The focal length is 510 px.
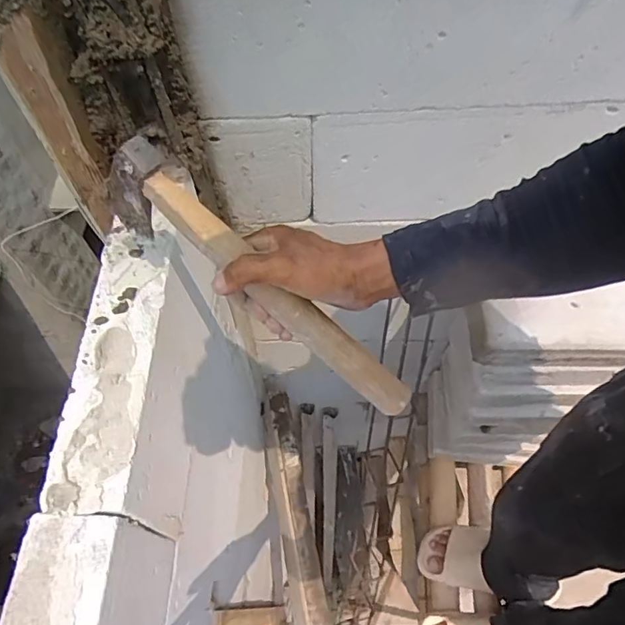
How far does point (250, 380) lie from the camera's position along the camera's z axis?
1.275 metres

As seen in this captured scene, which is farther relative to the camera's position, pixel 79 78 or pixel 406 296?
pixel 79 78

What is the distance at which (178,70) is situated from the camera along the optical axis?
57.1cm

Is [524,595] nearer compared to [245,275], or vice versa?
[245,275]

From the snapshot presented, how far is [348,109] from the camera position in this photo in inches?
24.79

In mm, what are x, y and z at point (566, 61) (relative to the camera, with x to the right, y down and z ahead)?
(278, -276, 582)

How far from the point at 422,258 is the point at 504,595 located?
3.240 ft

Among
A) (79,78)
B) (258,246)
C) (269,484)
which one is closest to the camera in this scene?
(258,246)

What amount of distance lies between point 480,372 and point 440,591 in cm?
67.1

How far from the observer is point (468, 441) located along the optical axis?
3.509 feet

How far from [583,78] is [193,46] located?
0.439 m

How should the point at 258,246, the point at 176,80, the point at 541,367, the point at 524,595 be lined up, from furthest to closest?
the point at 524,595
the point at 541,367
the point at 176,80
the point at 258,246

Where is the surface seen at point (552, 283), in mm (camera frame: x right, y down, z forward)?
(184, -22, 402)

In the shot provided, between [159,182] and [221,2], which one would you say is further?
[221,2]

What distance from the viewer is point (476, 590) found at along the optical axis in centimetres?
113.2

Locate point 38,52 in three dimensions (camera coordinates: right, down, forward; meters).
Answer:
(-0.254, -0.241, 0.471)

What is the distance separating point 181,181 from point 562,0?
1.445 ft

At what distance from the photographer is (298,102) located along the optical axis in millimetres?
619

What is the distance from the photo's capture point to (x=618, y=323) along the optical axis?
0.727 meters

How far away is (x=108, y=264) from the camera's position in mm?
543

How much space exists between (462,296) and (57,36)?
44.7 cm

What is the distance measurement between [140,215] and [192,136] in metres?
0.249

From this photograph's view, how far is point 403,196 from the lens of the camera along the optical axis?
2.480 feet
